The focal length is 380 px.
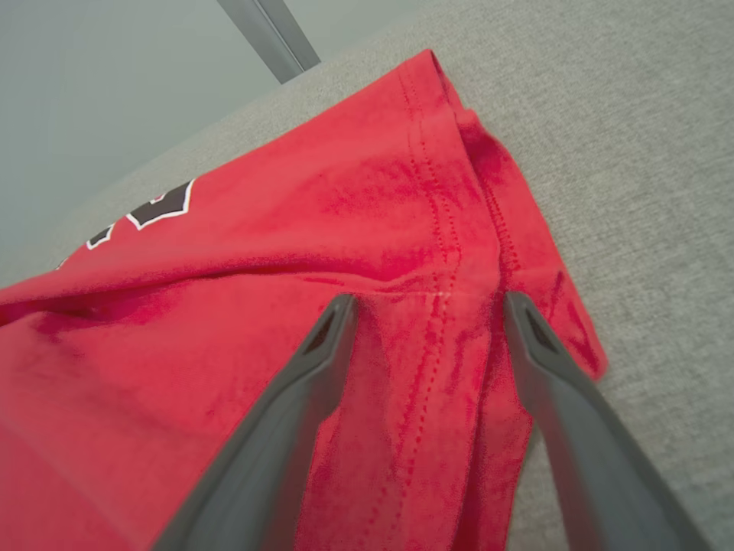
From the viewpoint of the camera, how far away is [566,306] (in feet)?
0.31

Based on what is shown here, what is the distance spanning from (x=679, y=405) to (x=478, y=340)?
0.155 feet

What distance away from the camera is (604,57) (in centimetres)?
13.9

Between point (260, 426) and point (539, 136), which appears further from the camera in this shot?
point (539, 136)

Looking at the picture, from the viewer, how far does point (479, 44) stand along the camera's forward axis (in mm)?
185

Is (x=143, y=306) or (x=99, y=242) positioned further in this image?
(x=99, y=242)

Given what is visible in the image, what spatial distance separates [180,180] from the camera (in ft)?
0.88

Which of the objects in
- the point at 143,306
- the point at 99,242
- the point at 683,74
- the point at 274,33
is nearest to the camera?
the point at 683,74

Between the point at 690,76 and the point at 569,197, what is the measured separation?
0.215 ft

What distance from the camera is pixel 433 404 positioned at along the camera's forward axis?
0.09m

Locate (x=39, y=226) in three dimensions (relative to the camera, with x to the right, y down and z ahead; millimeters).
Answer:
(-620, -94, 773)

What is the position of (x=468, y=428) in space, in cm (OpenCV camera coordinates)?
(2.4, 3.7, 8.8)

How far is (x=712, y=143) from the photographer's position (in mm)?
100

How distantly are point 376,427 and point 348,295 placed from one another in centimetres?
3.6

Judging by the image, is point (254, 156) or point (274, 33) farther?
point (274, 33)

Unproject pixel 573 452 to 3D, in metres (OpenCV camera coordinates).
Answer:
(0.036, 0.031, 0.061)

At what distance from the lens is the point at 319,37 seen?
0.55 metres

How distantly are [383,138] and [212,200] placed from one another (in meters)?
0.10

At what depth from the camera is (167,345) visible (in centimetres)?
14.0

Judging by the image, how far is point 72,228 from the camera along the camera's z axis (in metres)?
0.33

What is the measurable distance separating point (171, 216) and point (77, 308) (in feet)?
0.20

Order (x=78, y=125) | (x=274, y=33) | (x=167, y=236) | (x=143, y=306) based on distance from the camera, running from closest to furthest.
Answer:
(x=143, y=306) < (x=167, y=236) < (x=274, y=33) < (x=78, y=125)

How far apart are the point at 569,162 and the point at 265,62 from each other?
56.1 cm
